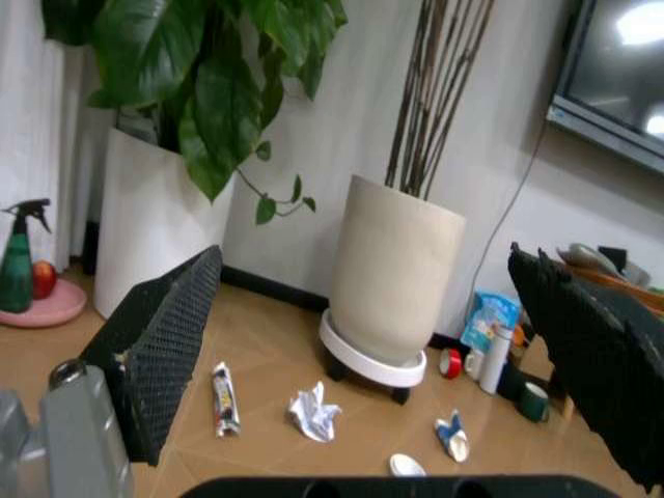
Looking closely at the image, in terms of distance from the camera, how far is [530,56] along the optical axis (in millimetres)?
1483

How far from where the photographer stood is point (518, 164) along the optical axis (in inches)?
61.41

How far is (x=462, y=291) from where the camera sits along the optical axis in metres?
1.625

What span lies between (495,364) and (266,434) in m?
1.034

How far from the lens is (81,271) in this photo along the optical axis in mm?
1147

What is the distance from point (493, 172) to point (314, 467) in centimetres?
129.5

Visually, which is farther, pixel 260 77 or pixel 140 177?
pixel 260 77

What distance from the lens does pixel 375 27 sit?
138.8 cm

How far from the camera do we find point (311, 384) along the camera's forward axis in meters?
1.046

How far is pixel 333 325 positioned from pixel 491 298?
839 mm

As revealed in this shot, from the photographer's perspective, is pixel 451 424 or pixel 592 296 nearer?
pixel 592 296

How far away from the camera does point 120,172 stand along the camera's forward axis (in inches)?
35.49

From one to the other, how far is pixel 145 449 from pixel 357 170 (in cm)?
144.7

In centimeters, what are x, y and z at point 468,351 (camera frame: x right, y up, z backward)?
(65.2, -34.5, -156.9)

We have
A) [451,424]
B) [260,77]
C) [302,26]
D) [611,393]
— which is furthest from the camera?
[260,77]

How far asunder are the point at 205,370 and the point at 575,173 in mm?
1746

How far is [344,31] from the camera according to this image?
54.22 inches

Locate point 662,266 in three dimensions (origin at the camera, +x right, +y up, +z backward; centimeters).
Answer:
(170.4, -4.8, -169.8)

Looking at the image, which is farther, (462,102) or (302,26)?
(462,102)

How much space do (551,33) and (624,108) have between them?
1.275 feet

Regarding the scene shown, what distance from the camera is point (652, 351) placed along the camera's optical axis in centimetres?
7.5

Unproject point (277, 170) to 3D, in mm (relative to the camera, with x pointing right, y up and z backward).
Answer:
(-226, 267, -1443)

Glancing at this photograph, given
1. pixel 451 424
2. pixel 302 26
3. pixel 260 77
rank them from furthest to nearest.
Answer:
pixel 260 77 > pixel 451 424 > pixel 302 26
